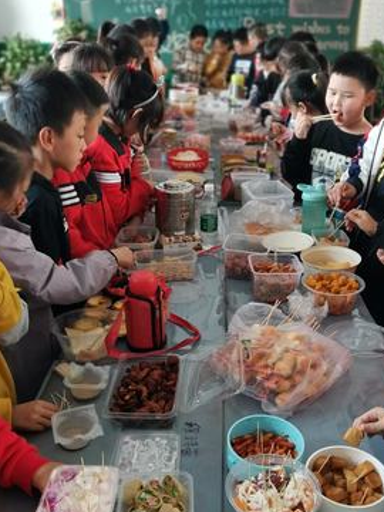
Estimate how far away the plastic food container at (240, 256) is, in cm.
194.3
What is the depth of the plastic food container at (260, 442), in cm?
116.2
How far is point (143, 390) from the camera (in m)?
1.19
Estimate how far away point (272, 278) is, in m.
1.74
